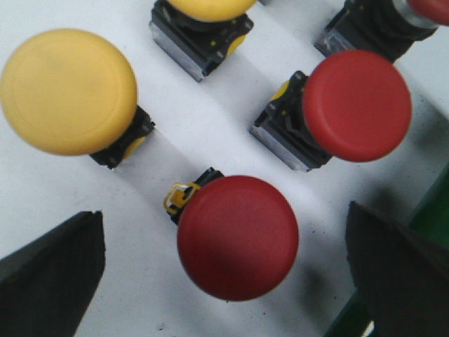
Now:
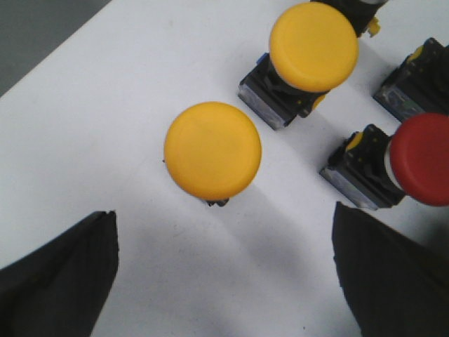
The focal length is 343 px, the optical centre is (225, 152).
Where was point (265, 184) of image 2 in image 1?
[186, 145]
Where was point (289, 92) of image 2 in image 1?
[194, 27]
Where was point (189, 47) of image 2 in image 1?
out of view
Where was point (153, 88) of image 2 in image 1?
[48, 29]
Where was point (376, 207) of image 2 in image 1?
[307, 168]
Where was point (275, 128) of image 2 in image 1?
[198, 80]
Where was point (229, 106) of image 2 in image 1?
[93, 34]
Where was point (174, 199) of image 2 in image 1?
[75, 162]
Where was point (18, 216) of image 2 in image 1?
out of view
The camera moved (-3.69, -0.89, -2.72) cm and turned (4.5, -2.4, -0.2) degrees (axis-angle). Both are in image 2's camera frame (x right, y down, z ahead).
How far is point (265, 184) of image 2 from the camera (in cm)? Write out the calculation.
Same point in image 1: (186, 145)
Lens distortion: small
Without the rotation = (186, 145) rotated by (-4.5, 2.4, 0.2) degrees = (200, 172)
Shift in x = 200 - 265 = -65 px
Pixels from centre = 200 - 225 = -25 px
Depth = (focal length × move right - pixels from centre × move ahead) / shift = (343 × (-3.69) - (-25) × (-2.72)) / (-65) = (-1265.67 - 68) / (-65) = -1333.67 / (-65) = 20.5 cm
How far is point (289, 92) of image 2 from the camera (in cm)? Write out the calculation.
Same point in image 1: (194, 27)
Lens distortion: small
Without the rotation = (194, 27) rotated by (-4.5, 2.4, 0.2) degrees = (209, 57)
Shift in x = 209 - 289 = -80 px
Pixels from centre = 209 - 225 = -16 px
Depth = (focal length × move right - pixels from centre × move ahead) / shift = (343 × (-3.69) - (-16) × (-2.72)) / (-80) = (-1265.67 - 43.52) / (-80) = -1309.19 / (-80) = 16.4 cm
